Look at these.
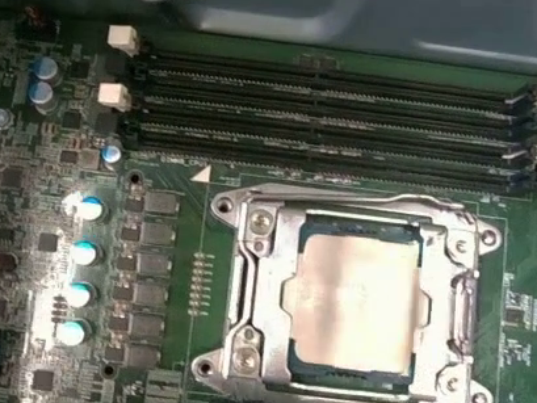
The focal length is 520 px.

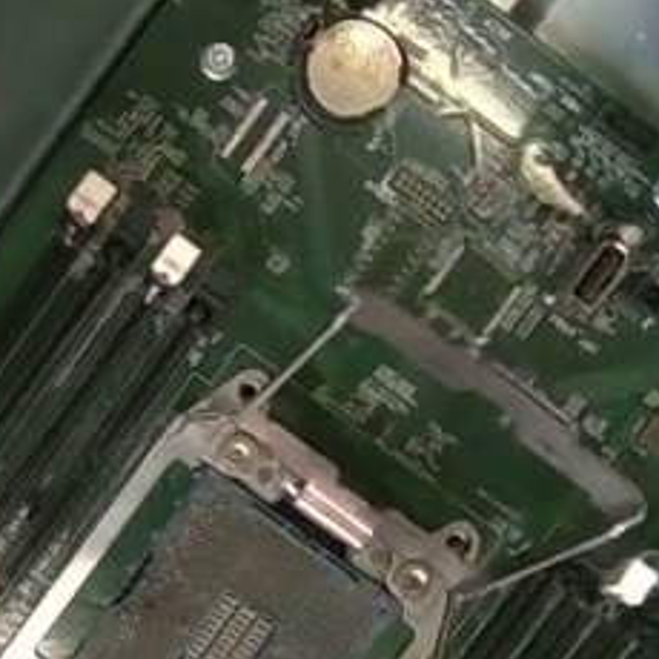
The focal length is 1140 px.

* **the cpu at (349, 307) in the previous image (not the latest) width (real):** 0.045 meters
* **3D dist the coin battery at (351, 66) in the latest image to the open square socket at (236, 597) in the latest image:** 0.115 meters
